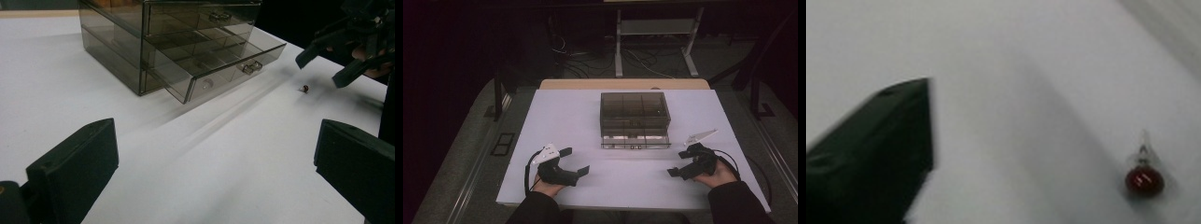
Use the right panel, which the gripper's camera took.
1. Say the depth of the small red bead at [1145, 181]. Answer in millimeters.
117 mm
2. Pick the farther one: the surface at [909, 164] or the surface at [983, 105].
the surface at [983, 105]
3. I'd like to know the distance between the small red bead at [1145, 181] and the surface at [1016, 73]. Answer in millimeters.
59 mm
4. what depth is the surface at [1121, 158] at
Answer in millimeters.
129 mm
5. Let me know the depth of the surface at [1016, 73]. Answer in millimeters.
149 mm
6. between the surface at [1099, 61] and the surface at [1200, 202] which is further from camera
the surface at [1099, 61]
